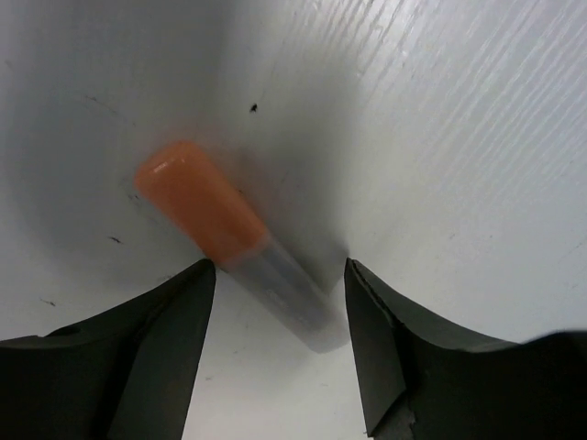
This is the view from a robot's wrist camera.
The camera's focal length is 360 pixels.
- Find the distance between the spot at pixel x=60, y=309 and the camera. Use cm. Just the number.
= 15.9
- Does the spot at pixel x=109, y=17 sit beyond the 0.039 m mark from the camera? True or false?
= True
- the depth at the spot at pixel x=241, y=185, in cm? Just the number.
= 12.6
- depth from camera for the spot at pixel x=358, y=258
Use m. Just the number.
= 0.150
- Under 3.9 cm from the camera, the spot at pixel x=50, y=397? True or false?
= False
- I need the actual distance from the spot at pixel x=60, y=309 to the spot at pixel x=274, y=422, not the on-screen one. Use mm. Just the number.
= 149
